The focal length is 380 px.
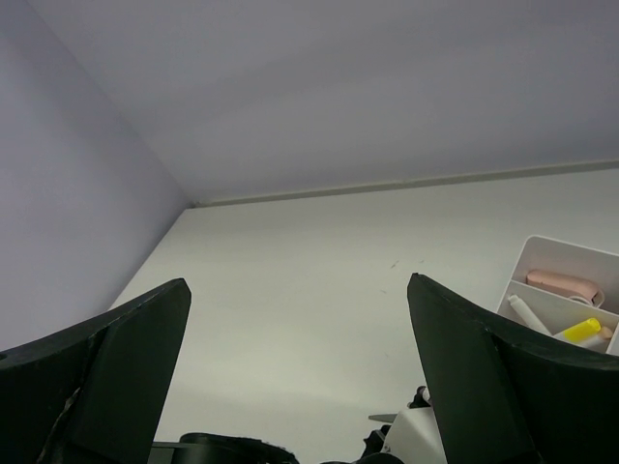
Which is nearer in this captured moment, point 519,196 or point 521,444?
point 521,444

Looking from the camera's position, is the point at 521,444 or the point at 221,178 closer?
the point at 521,444

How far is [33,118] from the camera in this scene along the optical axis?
746 millimetres

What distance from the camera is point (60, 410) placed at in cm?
7.2

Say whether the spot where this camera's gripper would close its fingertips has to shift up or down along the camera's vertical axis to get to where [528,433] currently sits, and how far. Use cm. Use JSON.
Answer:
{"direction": "down", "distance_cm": 1.7}

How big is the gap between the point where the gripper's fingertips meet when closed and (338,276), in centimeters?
49.4

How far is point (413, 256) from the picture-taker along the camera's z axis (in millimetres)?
604

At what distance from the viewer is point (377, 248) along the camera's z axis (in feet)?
2.122

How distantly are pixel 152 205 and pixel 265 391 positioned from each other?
0.638m

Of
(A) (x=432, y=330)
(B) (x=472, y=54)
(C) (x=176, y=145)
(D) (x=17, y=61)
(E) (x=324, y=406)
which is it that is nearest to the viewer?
(A) (x=432, y=330)

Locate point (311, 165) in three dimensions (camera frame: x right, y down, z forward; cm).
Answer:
(0.1, -15.3, 84.7)

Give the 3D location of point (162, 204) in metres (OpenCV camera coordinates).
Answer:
(-0.394, -0.081, 1.012)

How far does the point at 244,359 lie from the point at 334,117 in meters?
0.467

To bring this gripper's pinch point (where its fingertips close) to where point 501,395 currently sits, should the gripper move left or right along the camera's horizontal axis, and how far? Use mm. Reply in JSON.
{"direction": "right", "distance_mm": 44}

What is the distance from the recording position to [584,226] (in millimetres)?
522

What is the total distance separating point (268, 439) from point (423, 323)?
0.436 meters

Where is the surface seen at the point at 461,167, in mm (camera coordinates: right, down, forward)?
(286, -128, 723)

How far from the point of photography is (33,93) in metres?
0.744

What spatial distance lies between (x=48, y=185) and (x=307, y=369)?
2.138 feet

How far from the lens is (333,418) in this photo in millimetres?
474

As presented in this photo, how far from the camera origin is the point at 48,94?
0.767m

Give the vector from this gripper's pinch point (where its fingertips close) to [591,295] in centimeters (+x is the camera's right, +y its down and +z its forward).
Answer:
(27.2, 3.8, 21.1)

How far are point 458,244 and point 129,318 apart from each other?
1.827ft

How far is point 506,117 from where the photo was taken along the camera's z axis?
0.624m

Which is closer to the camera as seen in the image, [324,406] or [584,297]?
[584,297]

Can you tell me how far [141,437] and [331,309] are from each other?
1.636ft

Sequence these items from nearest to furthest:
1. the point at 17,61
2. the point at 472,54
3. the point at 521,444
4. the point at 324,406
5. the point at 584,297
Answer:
the point at 521,444, the point at 584,297, the point at 324,406, the point at 472,54, the point at 17,61
